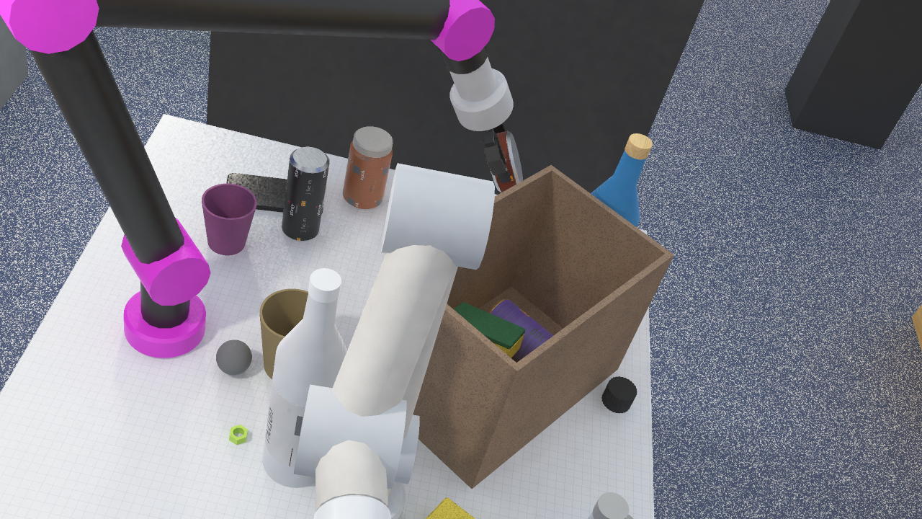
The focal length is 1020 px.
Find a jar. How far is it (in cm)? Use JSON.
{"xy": [367, 167], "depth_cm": 144.6}
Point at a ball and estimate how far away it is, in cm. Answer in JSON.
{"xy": [233, 357], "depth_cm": 121.5}
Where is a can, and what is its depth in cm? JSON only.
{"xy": [305, 193], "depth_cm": 136.7}
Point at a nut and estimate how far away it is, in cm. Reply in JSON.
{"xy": [238, 430], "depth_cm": 118.3}
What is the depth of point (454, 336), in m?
1.10
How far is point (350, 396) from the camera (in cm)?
79.2
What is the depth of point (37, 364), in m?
1.20
